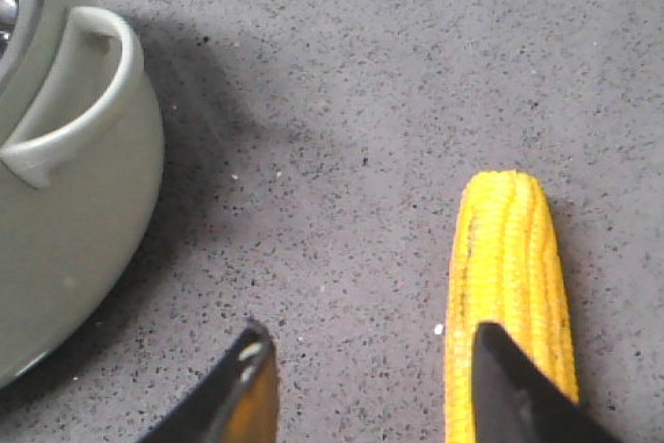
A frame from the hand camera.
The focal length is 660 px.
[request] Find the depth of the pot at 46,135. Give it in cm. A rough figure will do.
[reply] 24 centimeters
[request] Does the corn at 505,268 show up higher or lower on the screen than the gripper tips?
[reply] Higher
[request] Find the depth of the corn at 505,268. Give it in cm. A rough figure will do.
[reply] 27 centimeters
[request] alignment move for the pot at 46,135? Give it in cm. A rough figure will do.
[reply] 11 centimeters left, 1 centimeter up
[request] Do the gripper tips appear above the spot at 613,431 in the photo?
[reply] Yes
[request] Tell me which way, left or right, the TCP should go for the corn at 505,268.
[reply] Right
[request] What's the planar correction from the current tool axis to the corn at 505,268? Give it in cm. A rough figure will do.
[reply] 6 centimeters right, then 5 centimeters down
